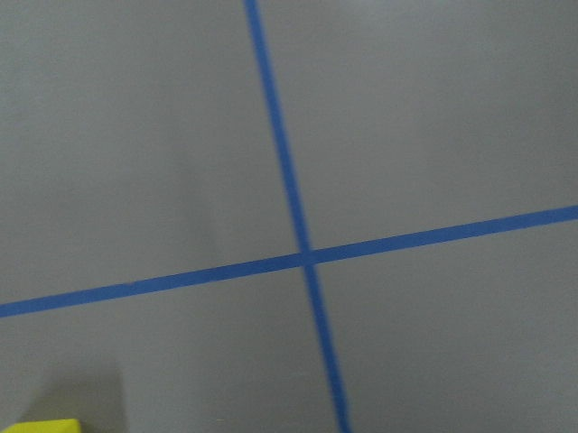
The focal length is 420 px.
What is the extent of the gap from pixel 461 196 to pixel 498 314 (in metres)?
0.087

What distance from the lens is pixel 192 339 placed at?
304mm

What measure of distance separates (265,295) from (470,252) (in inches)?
5.84

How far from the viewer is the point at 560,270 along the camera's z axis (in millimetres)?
292

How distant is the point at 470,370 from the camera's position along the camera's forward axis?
11.52 inches

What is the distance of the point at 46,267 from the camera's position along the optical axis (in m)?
0.312

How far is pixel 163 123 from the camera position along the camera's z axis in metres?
0.312

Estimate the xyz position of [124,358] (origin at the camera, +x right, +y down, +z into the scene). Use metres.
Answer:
(-0.120, 0.103, 0.306)

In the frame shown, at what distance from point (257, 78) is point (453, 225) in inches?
7.00

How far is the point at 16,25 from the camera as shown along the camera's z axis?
32.1 centimetres

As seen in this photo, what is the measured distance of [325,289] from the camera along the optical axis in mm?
300

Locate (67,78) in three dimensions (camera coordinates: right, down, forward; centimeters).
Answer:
(-16.8, -10.7, 31.8)

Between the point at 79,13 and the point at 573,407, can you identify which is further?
the point at 79,13

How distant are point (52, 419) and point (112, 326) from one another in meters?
0.082

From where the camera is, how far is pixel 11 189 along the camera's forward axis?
31.7cm

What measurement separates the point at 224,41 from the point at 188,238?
0.489 ft

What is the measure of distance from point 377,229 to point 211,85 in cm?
16.2

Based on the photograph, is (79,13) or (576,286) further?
(79,13)

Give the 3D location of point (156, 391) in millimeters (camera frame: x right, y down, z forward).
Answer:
(-96, 126, 304)

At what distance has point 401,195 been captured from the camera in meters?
0.300
